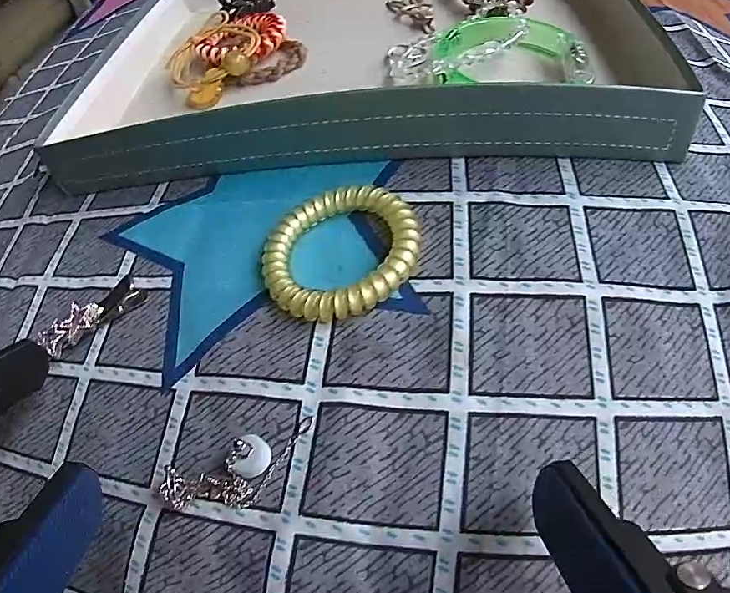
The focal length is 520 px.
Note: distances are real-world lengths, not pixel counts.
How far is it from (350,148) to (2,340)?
167 mm

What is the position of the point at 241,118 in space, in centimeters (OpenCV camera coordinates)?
(-4.5, -6.8, 18.3)

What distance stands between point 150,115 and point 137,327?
139 mm

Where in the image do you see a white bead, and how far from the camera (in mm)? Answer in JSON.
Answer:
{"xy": [238, 469], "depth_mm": 133}

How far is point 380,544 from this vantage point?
0.398 feet

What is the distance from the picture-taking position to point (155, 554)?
0.125 m

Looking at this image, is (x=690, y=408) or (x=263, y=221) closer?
(x=690, y=408)

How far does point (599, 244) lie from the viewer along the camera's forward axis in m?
0.164

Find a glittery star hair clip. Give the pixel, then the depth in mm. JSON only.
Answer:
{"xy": [88, 319], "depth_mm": 173}

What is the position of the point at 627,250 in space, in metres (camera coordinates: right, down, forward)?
(0.091, -0.017, 0.161)

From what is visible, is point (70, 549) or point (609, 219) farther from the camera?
point (609, 219)

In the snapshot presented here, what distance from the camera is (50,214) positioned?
222 millimetres

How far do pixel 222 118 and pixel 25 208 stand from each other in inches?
5.37

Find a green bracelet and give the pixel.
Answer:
(497,48)

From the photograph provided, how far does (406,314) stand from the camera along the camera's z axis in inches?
6.30

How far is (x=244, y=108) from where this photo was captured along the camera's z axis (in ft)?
0.585

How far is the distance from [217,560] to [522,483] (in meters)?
0.085

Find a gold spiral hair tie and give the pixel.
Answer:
[342,265]

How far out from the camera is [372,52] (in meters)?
0.246

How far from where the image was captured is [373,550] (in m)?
0.121

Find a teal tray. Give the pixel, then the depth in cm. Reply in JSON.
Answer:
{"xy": [372, 139], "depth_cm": 19.1}

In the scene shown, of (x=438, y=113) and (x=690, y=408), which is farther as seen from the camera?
(x=438, y=113)
